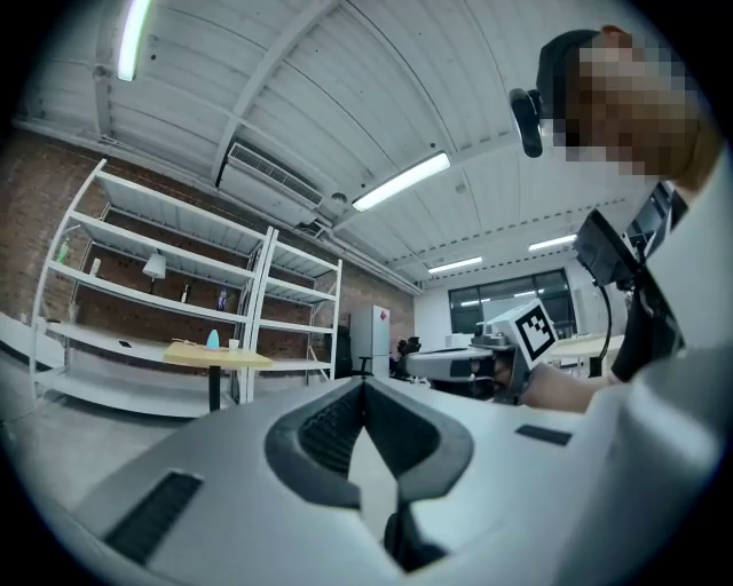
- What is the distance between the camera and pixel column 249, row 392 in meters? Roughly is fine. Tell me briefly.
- Depth: 1.2 m.
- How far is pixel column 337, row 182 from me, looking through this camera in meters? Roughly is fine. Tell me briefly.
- 2.0 m from the camera.
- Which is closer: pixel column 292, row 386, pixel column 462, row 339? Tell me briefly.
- The nearer one is pixel column 292, row 386.
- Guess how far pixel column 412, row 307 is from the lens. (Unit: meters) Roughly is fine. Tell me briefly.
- Its depth is about 5.2 m.
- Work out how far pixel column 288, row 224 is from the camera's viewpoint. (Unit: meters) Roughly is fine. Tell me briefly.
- Depth: 2.4 m.
